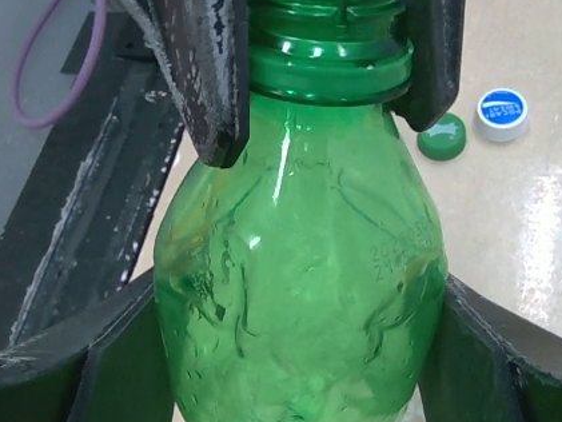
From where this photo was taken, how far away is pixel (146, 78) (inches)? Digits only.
16.3
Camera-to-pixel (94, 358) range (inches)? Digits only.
3.3
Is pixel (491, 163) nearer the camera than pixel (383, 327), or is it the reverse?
pixel (383, 327)
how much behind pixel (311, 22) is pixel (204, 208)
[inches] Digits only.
0.8
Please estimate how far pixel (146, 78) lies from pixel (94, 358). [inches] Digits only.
14.3
